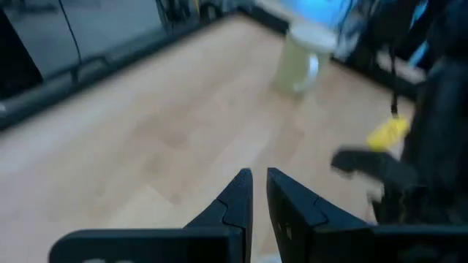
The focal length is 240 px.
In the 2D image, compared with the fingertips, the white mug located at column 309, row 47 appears higher.
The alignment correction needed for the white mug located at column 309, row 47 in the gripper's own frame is 11.7 cm to the right and 5.8 cm up.
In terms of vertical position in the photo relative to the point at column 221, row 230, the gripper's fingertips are further up.
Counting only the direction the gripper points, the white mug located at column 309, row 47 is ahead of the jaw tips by 34.2 cm.
